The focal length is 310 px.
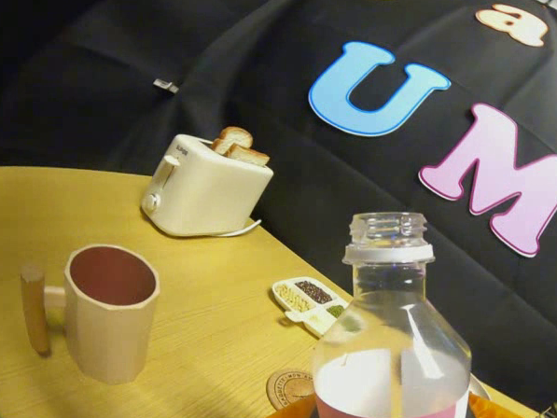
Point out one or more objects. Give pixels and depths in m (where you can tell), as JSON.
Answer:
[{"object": "beige cup", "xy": [110, 312]}, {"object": "cream toaster", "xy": [205, 187], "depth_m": 0.493}, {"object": "clear bottle", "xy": [392, 381]}]

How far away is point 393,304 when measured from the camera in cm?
8.8

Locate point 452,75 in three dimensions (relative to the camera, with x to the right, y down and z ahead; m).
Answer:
(0.382, -0.419, 0.625)

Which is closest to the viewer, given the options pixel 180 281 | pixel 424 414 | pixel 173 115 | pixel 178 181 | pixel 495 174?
pixel 424 414

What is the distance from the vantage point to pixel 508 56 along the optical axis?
0.565 m

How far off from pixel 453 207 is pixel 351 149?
0.944 feet

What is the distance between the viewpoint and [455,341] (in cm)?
8.0

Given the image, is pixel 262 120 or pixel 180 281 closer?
pixel 180 281

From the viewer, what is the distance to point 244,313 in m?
0.394

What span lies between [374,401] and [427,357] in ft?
0.078

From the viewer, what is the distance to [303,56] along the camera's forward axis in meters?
0.824

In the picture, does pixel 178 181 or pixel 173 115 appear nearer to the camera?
pixel 178 181

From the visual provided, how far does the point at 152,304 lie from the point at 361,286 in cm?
15.6

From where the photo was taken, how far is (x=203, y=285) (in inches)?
17.02

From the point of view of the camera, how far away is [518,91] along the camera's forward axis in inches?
21.47

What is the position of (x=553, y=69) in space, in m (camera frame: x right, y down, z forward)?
(0.646, -0.511, 0.503)

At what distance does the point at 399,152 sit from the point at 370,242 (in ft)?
2.078

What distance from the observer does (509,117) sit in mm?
550
